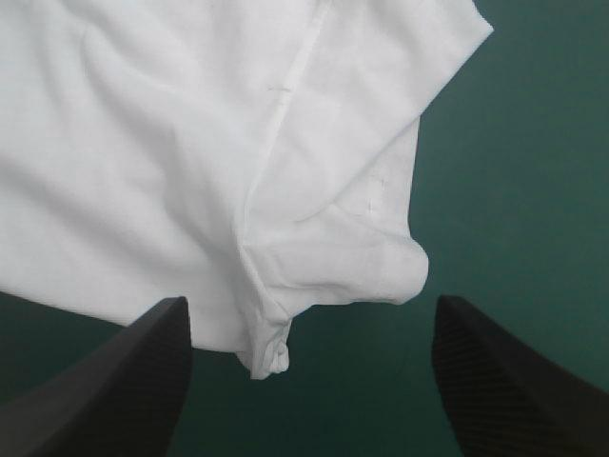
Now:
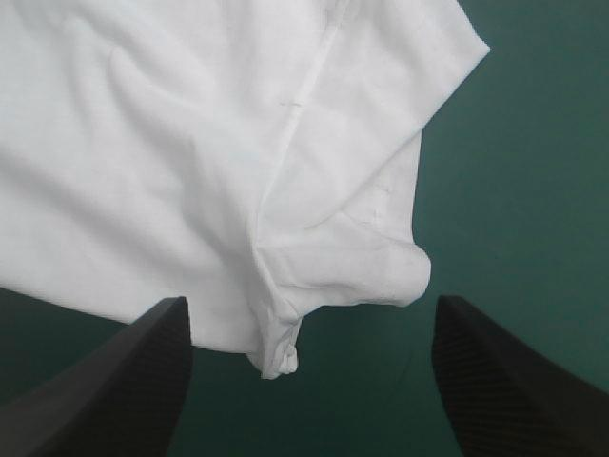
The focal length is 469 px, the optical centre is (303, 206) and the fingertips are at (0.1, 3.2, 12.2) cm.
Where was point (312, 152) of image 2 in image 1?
[302, 141]
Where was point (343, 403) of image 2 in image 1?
[336, 402]
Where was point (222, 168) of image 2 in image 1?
[206, 160]
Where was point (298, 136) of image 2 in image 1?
[287, 124]
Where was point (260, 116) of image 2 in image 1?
[246, 102]
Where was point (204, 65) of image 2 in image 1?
[185, 46]
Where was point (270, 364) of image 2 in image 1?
[260, 364]
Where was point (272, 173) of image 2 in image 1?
[260, 164]
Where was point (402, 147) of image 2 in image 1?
[398, 136]
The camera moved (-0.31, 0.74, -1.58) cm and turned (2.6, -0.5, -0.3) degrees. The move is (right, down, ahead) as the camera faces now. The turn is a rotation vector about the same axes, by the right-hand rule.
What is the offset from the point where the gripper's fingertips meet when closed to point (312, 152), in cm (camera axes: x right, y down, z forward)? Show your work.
In image 1: (302, 141)
Lens distortion: small, but the shift is too small to rely on once the turn is undone
Depth ≈ 25.6 cm
Right of the camera = (x - centre x) * depth / focal length = (312 - 303) * 25.6 / 469 = 0.5 cm
Down from the camera = (y - centre y) * depth / focal length = (152 - 206) * 25.6 / 469 = -2.9 cm
Offset = (right, down, depth) - fingertips = (0.5, -2.9, 25.6) - (0.1, 3.2, 12.2) = (0.4, -6.1, 13.4) cm
If I closed now, would that point be between the fingertips? no
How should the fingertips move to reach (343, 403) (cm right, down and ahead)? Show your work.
In image 1: (336, 402)
Lens distortion: small
Without the rotation = (336, 402) rotated by (-2.6, 0.5, 0.3) degrees = (340, 428)
Parallax in y = 428 - 403 = 25 px
Pixels from centre = 428 - 206 = 222 px
Depth = (focal length * move down - pixels from centre * move ahead) / parallax = (469 * 0.74 - 222 * (-1.58)) / 25 = (347.06 - (-350.76)) / 25 = 697.82 / 25 = 27.9 cm
Right of the camera = (x - centre x) * depth / focal length = (343 - 303) * 27.9 / 469 = 2.4 cm
Down from the camera = (y - centre y) * depth / focal length = (403 - 206) * 27.9 / 469 = 11.7 cm
Offset = (right, down, depth) - fingertips = (2.4, 11.7, 27.9) - (0.1, 3.2, 12.2) = (2.3, 8.5, 15.7) cm
If I closed now, would that point be between the fingertips? no
